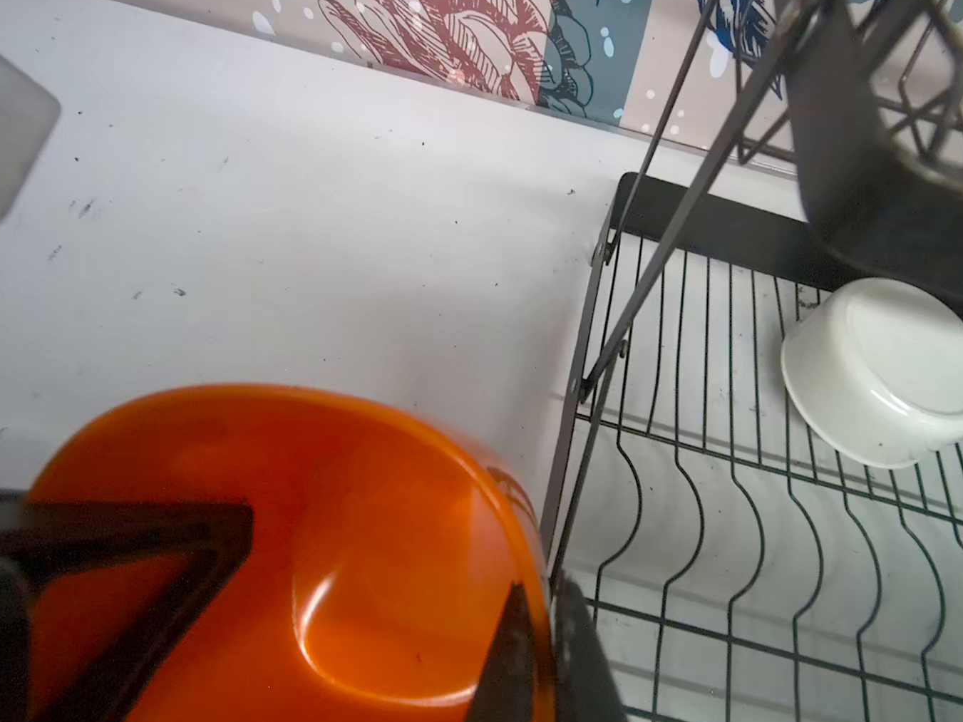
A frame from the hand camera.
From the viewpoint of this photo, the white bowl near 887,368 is 10.8 inches away.
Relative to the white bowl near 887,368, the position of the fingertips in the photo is lower.
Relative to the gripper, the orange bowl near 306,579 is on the left.
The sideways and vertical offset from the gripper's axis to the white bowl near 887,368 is 7.8 inches right and 2.1 inches down.
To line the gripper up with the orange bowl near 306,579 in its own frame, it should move 2.9 inches left and 1.8 inches down.
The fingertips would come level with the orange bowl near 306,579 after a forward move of 1.6 inches.
